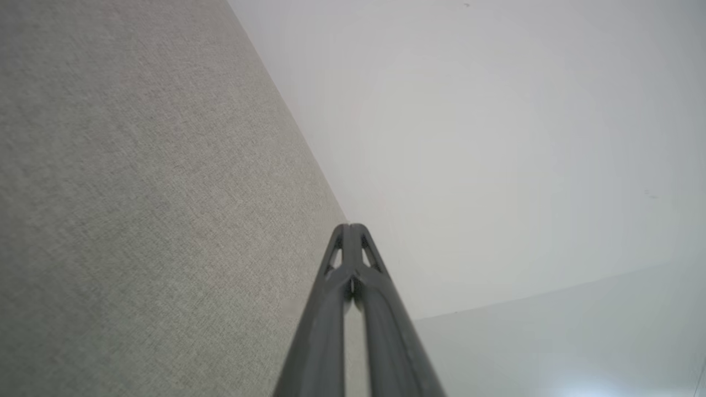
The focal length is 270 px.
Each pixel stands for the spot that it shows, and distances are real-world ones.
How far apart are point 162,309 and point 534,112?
0.65 m

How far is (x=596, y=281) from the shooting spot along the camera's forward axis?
0.69 m

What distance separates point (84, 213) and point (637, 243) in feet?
3.20

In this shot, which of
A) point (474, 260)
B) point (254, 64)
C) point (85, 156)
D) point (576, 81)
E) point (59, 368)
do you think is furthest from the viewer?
point (474, 260)

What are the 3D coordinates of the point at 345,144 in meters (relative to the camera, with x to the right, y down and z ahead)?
(-0.015, -0.102, 0.627)

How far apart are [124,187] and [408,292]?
818 mm

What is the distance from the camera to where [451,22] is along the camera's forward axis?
0.48m

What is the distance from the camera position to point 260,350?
0.20 meters

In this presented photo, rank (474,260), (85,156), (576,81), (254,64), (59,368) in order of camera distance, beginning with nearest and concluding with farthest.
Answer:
(59,368), (85,156), (254,64), (576,81), (474,260)

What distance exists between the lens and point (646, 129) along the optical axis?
49.6 cm

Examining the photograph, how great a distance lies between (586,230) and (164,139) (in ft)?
2.75

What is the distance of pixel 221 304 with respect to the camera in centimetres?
18.6

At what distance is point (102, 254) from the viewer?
0.447 ft

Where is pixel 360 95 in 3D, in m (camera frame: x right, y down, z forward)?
(0.020, -0.197, 0.574)

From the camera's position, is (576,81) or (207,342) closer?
(207,342)

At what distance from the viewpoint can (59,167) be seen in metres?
0.13

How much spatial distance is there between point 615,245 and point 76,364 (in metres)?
0.94

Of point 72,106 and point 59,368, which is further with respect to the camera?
point 72,106

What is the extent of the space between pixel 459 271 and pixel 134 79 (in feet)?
2.65

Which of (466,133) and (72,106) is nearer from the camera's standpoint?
(72,106)

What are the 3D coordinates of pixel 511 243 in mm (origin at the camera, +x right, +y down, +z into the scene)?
(411, 145, 691)

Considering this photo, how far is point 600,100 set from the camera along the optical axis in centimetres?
49.3

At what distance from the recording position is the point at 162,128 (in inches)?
7.57
